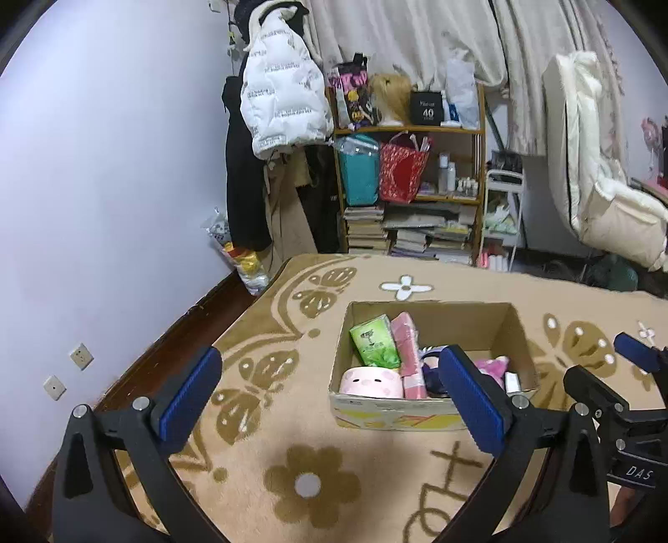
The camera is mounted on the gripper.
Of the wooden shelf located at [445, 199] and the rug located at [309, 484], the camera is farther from the wooden shelf.
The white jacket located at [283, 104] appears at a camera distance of seventy-eight centimetres.
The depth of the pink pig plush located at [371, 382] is twenty-seven centimetres.
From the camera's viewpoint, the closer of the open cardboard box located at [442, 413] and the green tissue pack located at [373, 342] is the open cardboard box.
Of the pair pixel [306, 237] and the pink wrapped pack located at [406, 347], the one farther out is pixel [306, 237].
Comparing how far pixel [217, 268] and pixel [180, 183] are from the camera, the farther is pixel [217, 268].
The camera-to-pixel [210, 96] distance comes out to one hundred one centimetres.
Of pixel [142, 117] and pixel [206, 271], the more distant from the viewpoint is pixel [206, 271].
